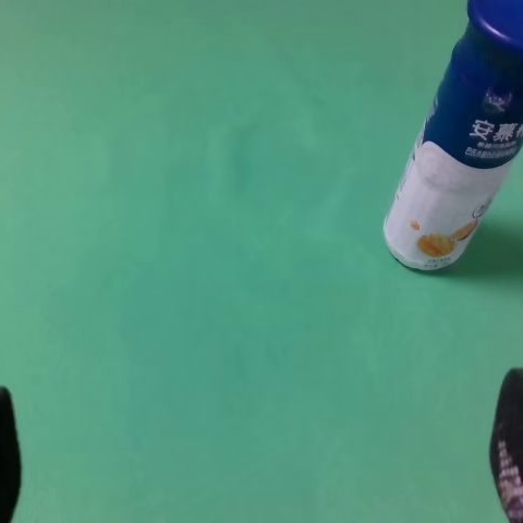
**To reach the bottle seen at 459,153, how far do I go left or right, up or down, forward or back?**
right 99 mm; up 7 mm; forward 186 mm

